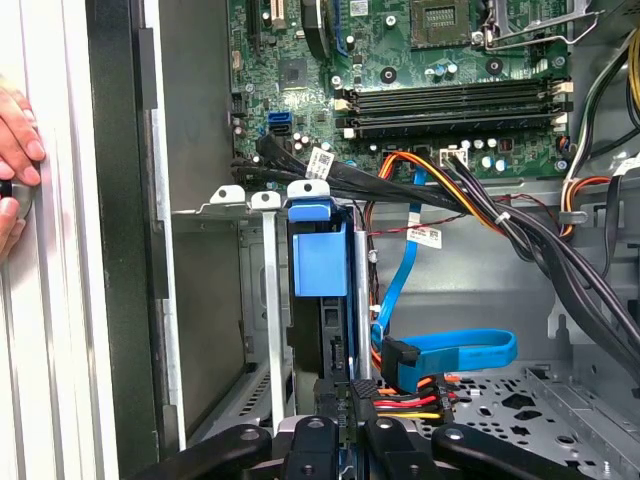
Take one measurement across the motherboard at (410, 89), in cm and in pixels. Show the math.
True span: about 23.9 cm
Opposite edges: (232, 89), (571, 89)
Span in the image = 571 - 232 = 339 px
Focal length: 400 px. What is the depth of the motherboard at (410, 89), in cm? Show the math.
Depth = focal length * true span / span in the image = 400 * 23.9 / 339 = 28.2 cm
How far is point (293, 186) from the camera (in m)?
0.16
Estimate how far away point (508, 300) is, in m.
0.31
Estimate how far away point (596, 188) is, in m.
0.24
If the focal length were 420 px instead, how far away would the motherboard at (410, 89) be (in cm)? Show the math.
Depth = focal length * true span / span in the image = 420 * 23.9 / 339 = 29.6 cm
